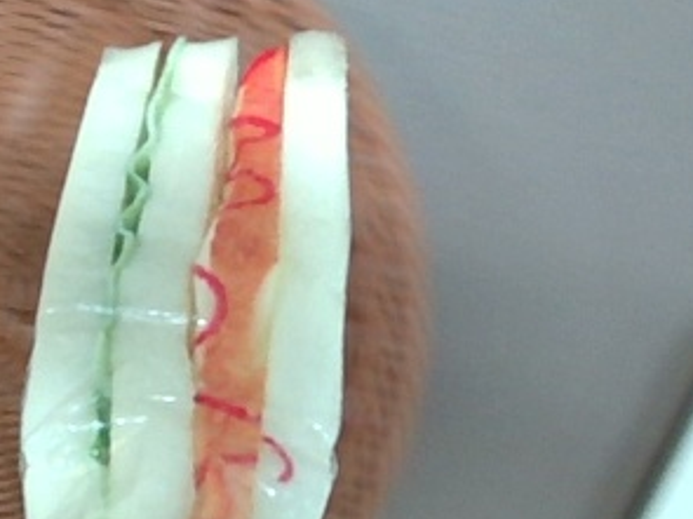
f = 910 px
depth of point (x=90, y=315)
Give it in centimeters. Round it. About 15 centimeters from the camera.
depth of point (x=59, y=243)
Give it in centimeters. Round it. About 16 centimeters from the camera.
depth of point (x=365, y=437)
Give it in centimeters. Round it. About 28 centimeters from the camera.
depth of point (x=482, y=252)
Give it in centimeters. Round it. About 33 centimeters from the camera.
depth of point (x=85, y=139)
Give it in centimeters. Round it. About 17 centimeters from the camera.
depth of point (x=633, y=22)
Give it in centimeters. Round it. About 32 centimeters from the camera.
